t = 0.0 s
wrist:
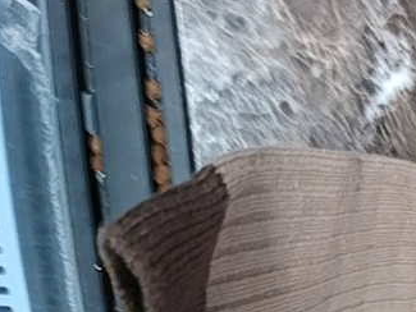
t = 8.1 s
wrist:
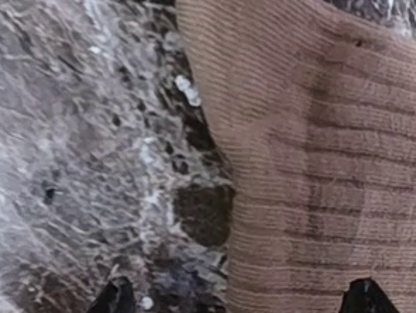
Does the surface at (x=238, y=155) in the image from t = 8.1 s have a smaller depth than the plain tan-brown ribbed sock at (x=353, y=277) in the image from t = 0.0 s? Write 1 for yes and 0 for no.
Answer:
1
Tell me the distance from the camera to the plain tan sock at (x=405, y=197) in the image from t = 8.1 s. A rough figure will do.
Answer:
11 centimetres.
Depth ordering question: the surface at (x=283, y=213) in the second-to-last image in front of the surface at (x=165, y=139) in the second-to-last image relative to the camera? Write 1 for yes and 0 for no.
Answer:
1
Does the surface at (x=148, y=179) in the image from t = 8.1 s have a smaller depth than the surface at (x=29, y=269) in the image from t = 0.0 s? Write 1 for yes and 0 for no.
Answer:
1
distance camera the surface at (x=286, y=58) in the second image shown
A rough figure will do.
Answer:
11 centimetres.
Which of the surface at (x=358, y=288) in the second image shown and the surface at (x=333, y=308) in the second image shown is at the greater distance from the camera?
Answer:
The surface at (x=333, y=308) in the second image shown.
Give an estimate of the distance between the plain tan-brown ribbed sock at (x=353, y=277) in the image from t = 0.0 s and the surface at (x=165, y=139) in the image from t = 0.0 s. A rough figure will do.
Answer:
9 centimetres.
